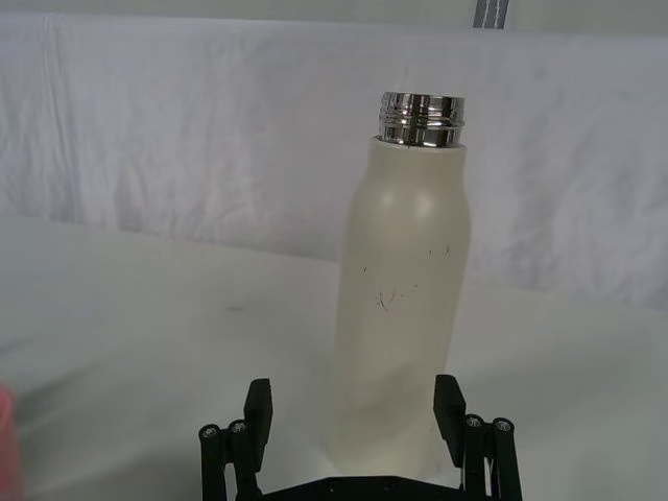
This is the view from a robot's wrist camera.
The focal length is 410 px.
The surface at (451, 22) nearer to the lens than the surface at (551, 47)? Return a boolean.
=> false
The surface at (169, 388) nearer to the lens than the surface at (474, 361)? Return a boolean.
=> true
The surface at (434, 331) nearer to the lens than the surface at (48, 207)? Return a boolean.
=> true
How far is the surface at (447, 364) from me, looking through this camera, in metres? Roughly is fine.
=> Around 0.38 meters.
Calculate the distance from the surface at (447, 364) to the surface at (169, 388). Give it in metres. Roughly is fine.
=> I'd say 0.24 meters.
